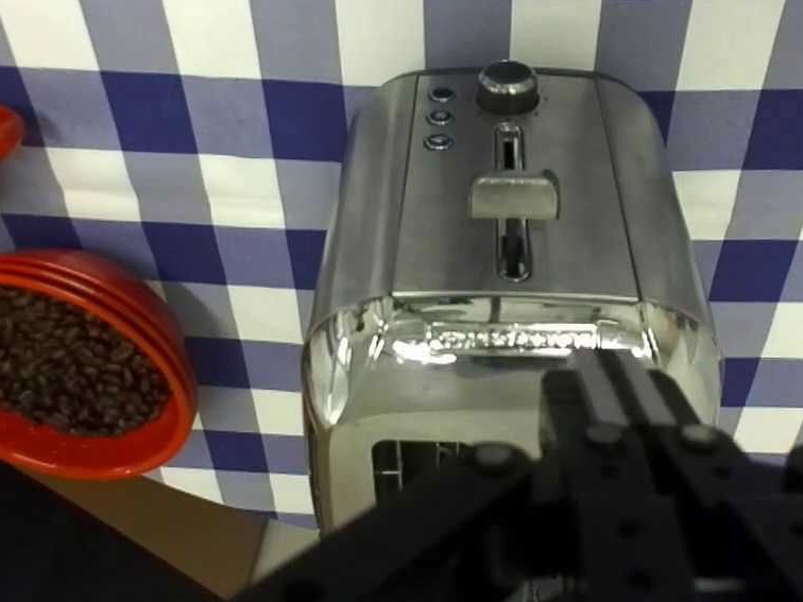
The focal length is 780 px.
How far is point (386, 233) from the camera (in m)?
0.28
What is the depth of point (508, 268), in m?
0.26
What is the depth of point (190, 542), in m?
0.99
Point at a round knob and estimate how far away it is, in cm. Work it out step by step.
Pixel: (508, 91)
Endpoints: (479, 89), (537, 84)
Size in pixels = sqrt((537 - 479)^2 + (89 - 84)^2) = 58 px
Real size ≈ 2.4 cm
Distance from the camera = focal length * real size / size in pixels = 780 * 2.4 / 58 = 32.3 cm
